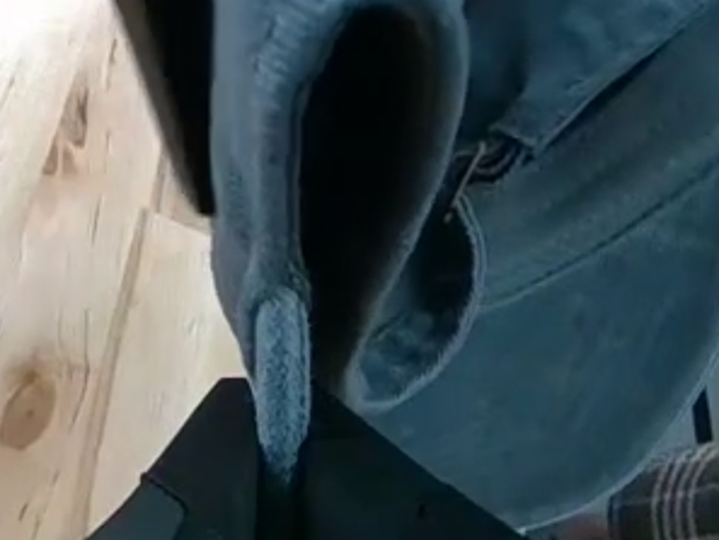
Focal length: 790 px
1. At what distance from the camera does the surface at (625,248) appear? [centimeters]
20.2 centimeters or so.
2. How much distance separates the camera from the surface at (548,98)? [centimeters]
About 17.4 centimeters.
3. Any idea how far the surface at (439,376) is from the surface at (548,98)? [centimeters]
Roughly 6.8 centimeters in a straight line.
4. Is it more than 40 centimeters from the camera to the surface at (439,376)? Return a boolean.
False
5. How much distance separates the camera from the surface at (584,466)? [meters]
Around 0.226 meters.
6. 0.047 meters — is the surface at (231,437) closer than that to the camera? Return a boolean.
False
